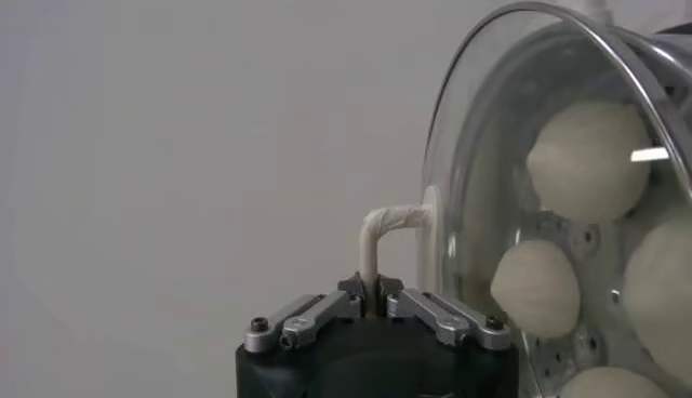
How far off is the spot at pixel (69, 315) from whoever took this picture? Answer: 46.6 cm
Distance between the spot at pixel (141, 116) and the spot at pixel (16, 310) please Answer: 29.9 cm
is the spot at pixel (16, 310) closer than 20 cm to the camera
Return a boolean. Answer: false
